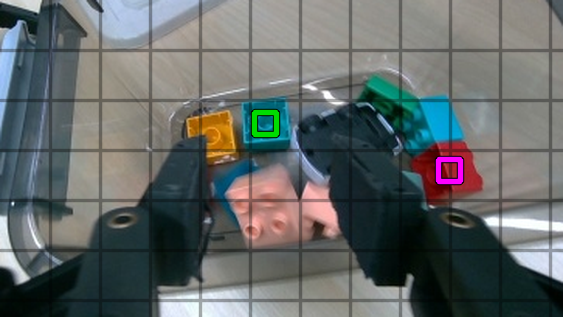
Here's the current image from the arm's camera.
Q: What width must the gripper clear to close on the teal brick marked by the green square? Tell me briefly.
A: Maybe 32 millimeters.
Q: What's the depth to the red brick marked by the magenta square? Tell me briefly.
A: Estimated at 200 millimeters.
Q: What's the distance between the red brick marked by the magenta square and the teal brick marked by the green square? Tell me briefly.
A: That's roughly 118 millimeters.
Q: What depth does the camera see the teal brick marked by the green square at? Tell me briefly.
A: About 241 millimeters from the camera.
